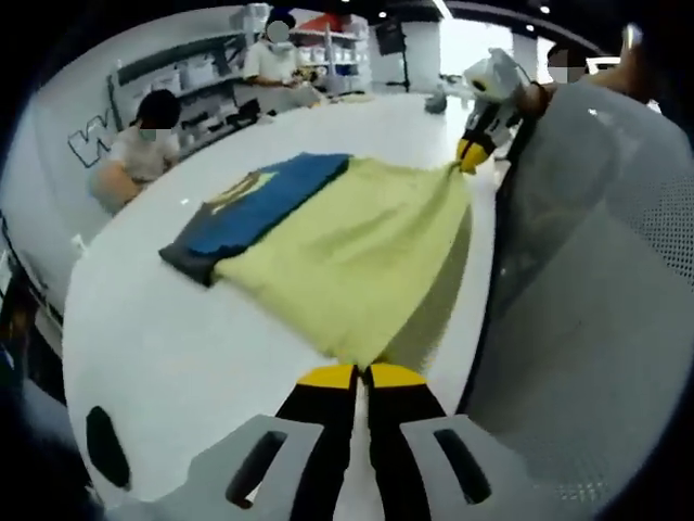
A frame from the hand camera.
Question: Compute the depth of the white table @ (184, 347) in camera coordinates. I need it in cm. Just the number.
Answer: 17.0

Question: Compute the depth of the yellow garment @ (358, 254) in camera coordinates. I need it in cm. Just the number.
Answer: 22.8

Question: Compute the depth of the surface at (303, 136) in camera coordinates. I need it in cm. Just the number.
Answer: 62.1

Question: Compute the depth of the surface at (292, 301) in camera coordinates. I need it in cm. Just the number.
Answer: 19.3

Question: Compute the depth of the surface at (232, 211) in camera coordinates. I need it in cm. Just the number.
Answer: 31.9

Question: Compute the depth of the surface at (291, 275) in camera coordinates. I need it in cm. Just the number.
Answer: 21.4

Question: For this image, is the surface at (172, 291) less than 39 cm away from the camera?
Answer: yes

